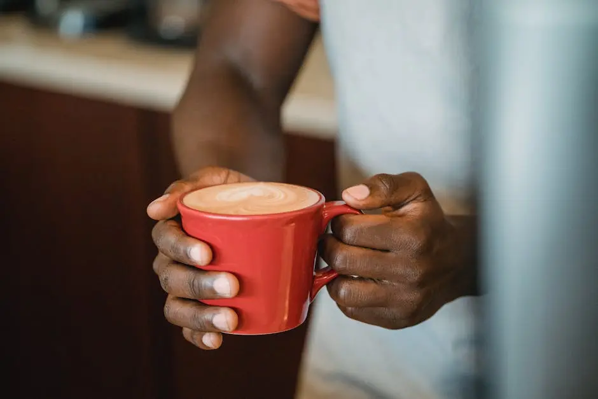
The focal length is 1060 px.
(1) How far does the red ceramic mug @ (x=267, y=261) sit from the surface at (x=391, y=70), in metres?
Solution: 0.270
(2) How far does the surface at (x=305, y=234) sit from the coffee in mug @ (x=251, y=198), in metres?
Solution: 0.047
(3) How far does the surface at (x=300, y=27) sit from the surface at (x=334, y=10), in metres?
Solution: 0.057
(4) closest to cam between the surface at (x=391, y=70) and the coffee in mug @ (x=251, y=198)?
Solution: coffee in mug @ (x=251, y=198)
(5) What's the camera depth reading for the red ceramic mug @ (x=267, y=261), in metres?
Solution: 0.622
